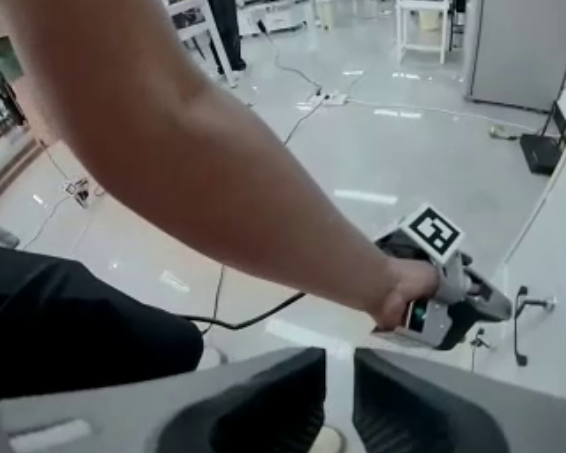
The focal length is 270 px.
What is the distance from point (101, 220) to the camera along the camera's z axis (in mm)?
1371

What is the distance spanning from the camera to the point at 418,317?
0.25 m

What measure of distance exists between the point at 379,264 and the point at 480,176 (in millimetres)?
954

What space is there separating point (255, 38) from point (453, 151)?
11.927ft

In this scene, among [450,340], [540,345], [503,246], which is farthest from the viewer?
[503,246]

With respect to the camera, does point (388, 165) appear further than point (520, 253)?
Yes

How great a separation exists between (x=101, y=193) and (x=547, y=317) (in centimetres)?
199.8

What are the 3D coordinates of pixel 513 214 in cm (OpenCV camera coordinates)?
(80.1, -3.3, 71.8)

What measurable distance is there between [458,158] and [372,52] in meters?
1.65

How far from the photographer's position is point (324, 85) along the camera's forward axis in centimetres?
169.6

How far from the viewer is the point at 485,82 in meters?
1.07

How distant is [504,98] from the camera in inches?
42.05

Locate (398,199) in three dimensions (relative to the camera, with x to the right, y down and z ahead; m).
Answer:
(0.424, -0.100, 0.912)

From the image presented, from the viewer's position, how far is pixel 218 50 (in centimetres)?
189.0

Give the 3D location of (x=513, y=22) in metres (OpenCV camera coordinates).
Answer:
(1.055, -0.988, 0.763)

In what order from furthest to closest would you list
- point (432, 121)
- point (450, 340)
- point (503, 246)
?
1. point (432, 121)
2. point (503, 246)
3. point (450, 340)

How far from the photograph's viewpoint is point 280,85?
186.8cm

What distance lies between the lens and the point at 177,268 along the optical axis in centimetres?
99.9

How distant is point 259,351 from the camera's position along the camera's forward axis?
0.73 metres

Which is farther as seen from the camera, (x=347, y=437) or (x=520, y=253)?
(x=347, y=437)

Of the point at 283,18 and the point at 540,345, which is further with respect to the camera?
the point at 283,18

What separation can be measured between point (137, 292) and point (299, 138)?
101.2cm

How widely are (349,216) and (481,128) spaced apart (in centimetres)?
87.4
